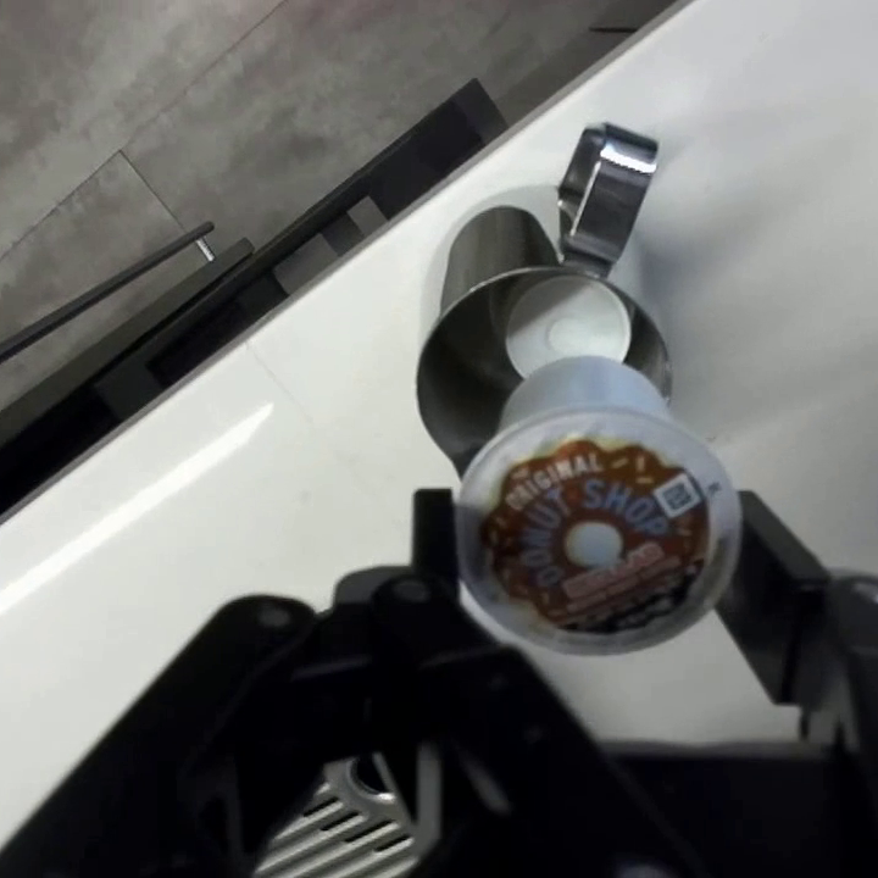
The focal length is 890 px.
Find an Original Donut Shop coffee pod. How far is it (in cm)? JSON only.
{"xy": [598, 504], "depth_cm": 15.3}
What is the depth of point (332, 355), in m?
0.33
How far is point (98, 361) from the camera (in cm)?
69.1
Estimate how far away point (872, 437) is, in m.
0.32
